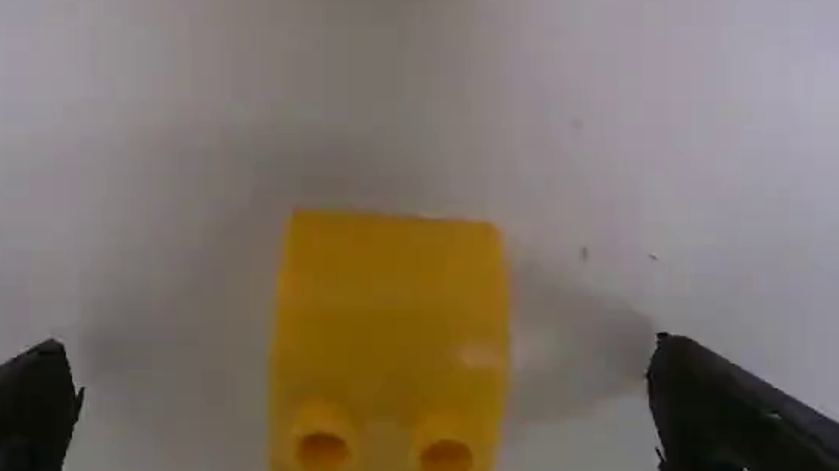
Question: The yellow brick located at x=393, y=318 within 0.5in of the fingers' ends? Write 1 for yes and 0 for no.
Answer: 0

